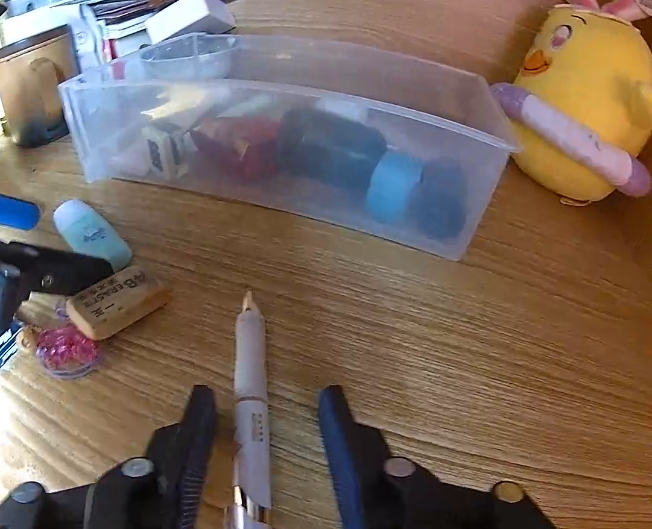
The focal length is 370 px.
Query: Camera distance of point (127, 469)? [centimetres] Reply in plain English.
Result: The estimated depth of point (127, 469) from the camera is 6.3 cm.
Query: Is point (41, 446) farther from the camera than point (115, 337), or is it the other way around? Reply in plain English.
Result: Measured from the camera, the farther of point (41, 446) and point (115, 337) is point (115, 337).
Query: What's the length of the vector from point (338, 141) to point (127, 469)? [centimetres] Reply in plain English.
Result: Measured in 3D, the distance from point (338, 141) to point (127, 469) is 15.5 cm.
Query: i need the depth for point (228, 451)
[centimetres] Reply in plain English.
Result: From where the picture was taken, point (228, 451) is about 11.0 cm away.
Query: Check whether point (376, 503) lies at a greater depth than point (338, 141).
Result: no
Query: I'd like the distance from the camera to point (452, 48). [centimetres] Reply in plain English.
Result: From the viewpoint of this photo, point (452, 48) is 33.5 cm away.
